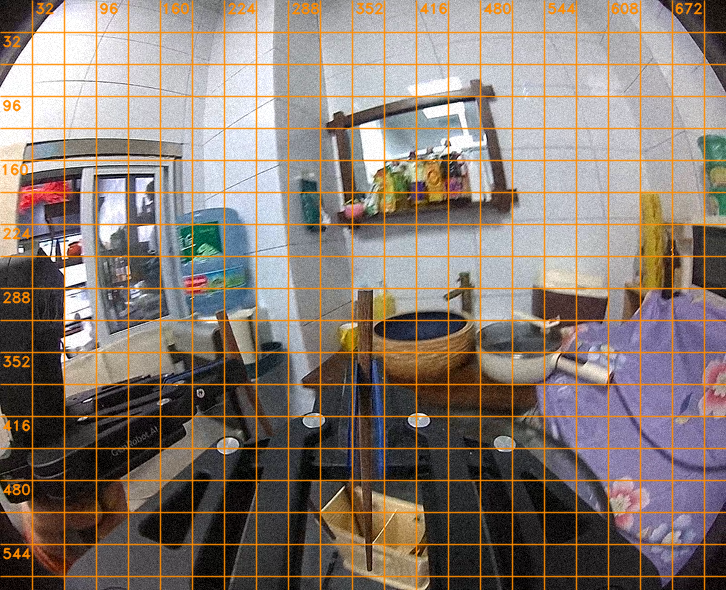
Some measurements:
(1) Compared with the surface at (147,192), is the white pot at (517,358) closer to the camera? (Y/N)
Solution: Y
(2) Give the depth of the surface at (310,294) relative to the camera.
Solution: about 105.9cm
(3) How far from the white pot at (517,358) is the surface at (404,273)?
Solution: about 66.4cm
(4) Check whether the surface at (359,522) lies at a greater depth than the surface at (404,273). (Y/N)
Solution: N
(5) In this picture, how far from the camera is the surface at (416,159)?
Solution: about 101.5cm
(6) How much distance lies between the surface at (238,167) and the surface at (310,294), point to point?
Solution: about 61.0cm
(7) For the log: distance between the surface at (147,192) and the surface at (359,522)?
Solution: about 134.1cm
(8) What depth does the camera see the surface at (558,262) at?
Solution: about 91.6cm
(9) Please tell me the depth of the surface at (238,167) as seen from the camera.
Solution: about 98.4cm
